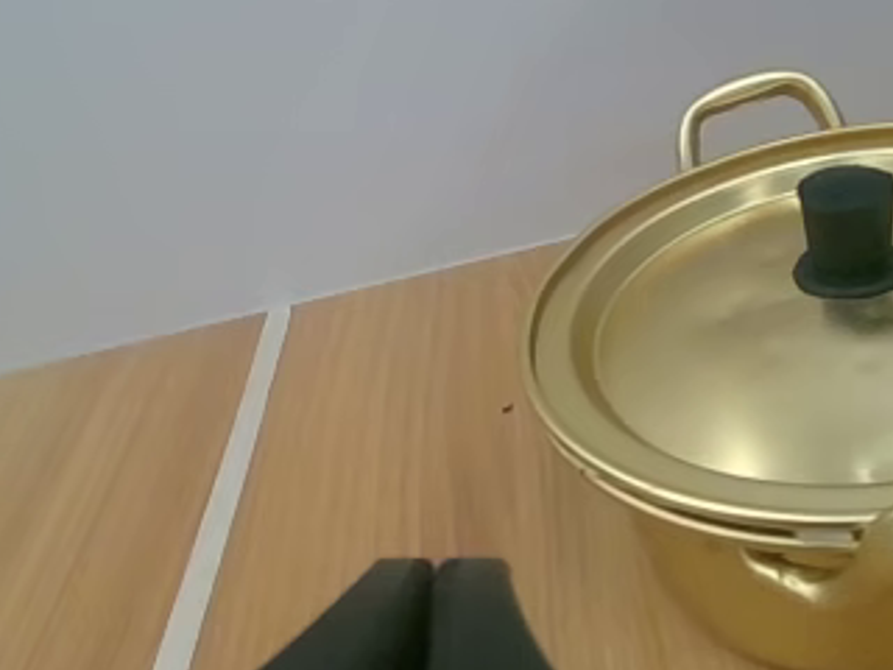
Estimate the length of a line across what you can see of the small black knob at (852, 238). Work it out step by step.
Actual size ≈ 3.1 cm
Opposite edges: (852, 166), (852, 297)
Size in the image = 297 − 166 = 131 px
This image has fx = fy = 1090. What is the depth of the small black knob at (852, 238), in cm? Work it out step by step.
Depth = focal length × actual size / size in the image = 1090 × 3.1 / 131 = 25.8 cm
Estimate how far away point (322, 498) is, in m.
0.365
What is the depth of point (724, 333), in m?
0.260
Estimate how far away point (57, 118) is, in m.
0.436
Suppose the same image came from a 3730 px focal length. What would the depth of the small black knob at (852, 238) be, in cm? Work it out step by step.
Depth = focal length × actual size / size in the image = 3730 × 3.1 / 131 = 88.3 cm
